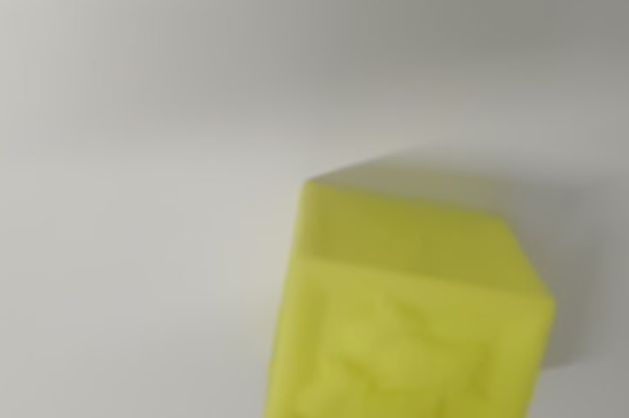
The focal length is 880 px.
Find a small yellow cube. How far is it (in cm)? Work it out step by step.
Pixel: (415, 314)
Endpoints: (278, 333), (535, 380)
Apparent size = sqrt((535 - 278)^2 + (380 - 333)^2) = 261 px
Physical size: about 5.5 cm
Depth = focal length * physical size / apparent size = 880 * 5.5 / 261 = 18.5 cm
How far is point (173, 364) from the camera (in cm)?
24.7
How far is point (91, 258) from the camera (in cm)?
23.8
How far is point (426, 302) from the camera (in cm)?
18.2
